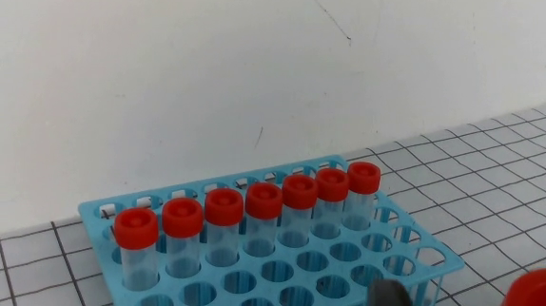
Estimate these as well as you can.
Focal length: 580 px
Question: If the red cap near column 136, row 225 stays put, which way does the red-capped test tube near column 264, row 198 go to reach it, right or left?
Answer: left

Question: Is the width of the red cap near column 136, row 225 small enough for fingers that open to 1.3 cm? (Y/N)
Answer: N

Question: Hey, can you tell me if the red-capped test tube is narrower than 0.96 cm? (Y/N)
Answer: N

